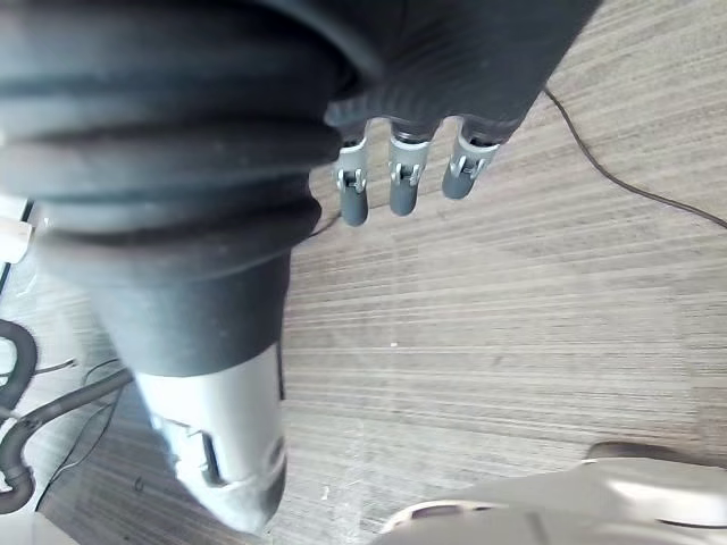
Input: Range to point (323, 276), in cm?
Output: 88.9 cm
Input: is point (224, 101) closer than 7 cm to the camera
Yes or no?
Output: Yes
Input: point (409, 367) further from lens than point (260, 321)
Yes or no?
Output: Yes
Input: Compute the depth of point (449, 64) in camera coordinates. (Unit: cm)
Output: 7.1 cm
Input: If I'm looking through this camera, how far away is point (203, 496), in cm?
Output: 8.2 cm
